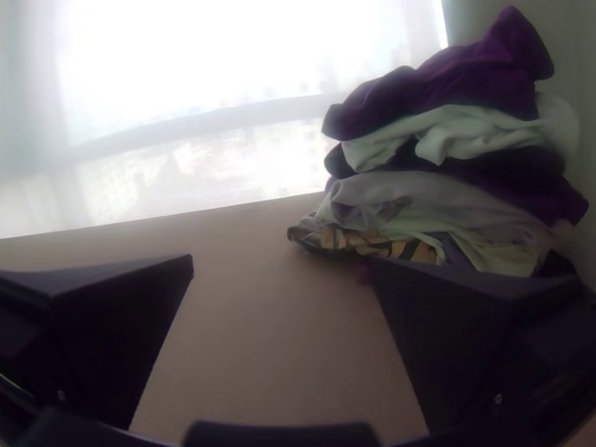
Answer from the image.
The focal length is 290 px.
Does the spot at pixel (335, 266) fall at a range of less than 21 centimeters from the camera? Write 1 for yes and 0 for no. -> 0
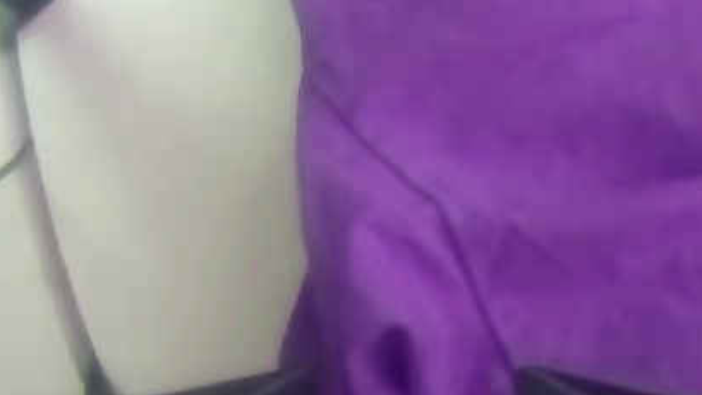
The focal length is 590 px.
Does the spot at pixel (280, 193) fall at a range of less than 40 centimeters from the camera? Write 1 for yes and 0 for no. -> 1
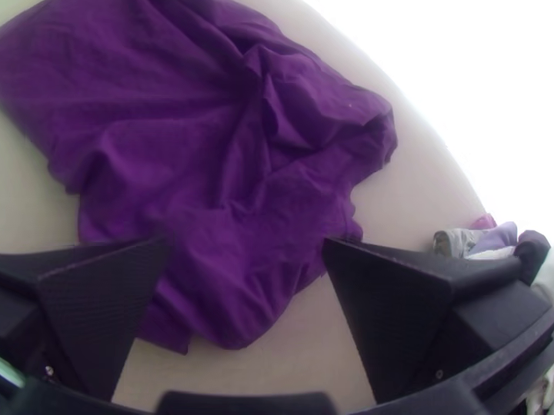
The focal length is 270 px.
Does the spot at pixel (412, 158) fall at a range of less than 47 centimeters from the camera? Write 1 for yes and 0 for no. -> 1
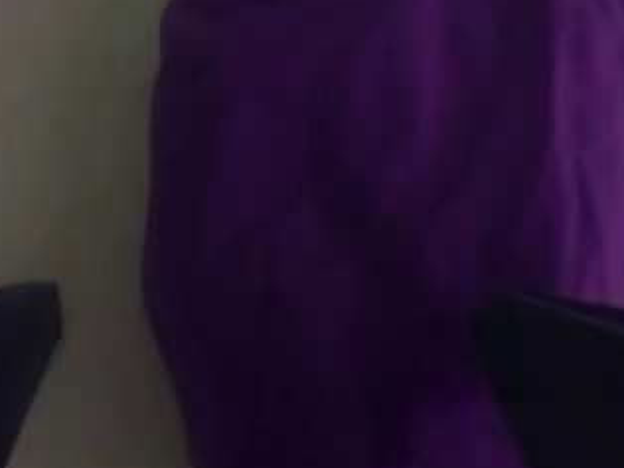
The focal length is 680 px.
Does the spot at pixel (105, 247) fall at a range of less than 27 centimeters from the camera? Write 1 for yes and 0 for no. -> 1
